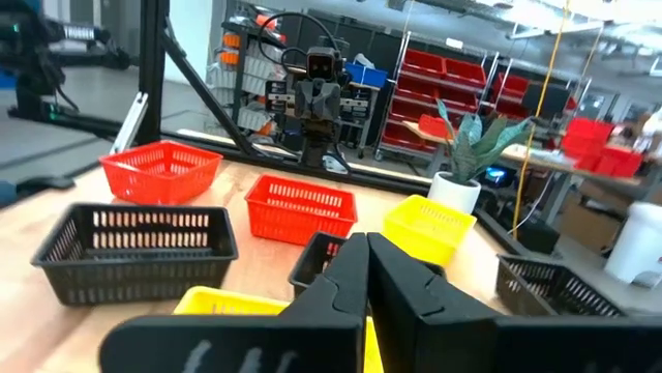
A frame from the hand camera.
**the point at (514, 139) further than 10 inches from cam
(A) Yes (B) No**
(A) Yes

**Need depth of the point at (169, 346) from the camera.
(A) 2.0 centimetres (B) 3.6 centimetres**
(B) 3.6 centimetres

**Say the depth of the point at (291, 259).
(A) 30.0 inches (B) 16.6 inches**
(B) 16.6 inches

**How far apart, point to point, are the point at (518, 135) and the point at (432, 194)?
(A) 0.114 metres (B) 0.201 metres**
(B) 0.201 metres

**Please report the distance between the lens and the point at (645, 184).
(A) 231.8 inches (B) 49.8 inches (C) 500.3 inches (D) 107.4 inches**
(D) 107.4 inches

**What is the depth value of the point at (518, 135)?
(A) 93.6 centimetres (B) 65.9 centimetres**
(B) 65.9 centimetres

